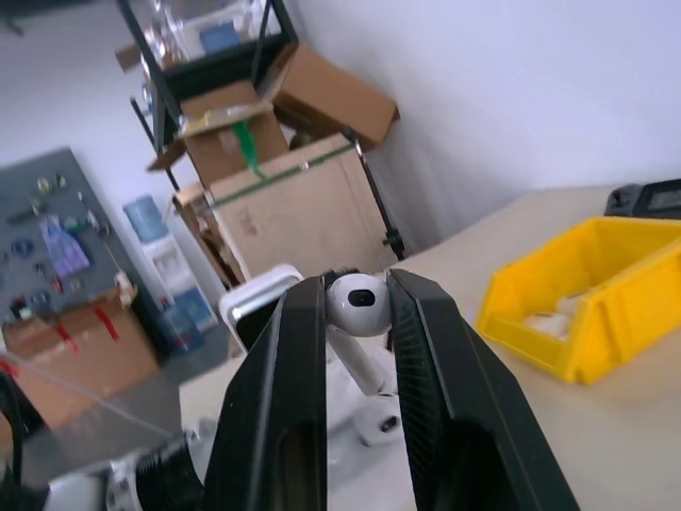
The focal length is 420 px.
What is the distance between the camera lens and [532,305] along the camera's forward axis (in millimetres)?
431

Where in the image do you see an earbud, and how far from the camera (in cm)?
[359, 303], 10.3 cm

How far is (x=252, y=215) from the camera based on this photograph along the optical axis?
44.77 inches

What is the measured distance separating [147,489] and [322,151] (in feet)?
3.302

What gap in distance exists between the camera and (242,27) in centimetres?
137.3

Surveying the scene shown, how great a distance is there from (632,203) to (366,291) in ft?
2.022

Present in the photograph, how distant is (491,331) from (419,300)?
0.380m

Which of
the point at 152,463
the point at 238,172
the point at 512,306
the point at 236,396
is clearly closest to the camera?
the point at 236,396

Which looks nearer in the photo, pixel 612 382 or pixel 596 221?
pixel 612 382

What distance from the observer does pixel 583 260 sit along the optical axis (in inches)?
17.41

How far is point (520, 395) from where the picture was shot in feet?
0.210

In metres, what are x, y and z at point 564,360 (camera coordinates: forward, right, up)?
(0.337, 0.185, -0.086)

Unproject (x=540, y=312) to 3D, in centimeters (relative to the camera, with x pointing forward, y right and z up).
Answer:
(43.3, 21.2, -6.0)

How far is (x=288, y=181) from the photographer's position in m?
1.154

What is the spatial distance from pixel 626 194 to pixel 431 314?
0.663 metres

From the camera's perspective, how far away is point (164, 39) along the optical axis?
1305mm

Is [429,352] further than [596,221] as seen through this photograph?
No

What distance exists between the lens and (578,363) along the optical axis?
33.2 cm
